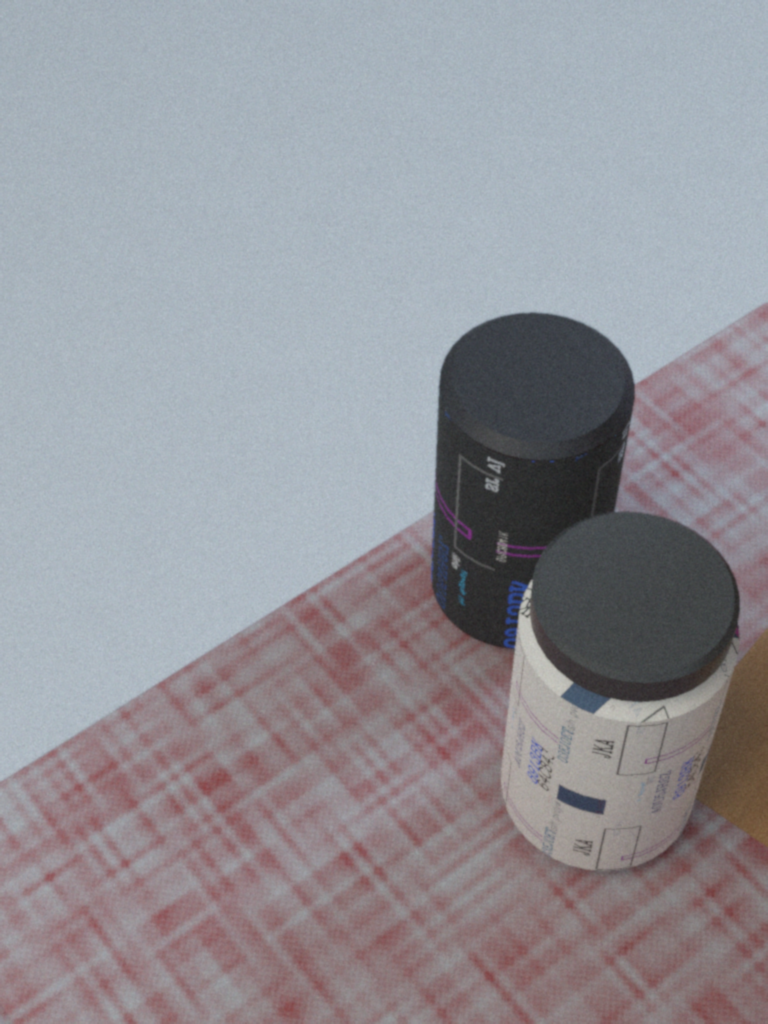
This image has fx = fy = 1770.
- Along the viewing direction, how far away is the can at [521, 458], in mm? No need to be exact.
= 577
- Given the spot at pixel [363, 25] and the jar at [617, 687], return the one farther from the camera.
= spot at pixel [363, 25]
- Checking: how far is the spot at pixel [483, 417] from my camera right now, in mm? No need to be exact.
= 582
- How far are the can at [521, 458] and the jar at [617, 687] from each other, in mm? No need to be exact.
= 92
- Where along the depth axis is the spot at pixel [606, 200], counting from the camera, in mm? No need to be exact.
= 2189
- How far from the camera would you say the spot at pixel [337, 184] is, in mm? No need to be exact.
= 2205
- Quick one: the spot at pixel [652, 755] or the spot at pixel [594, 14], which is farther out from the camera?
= spot at pixel [594, 14]
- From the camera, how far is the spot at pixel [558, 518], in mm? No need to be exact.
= 603
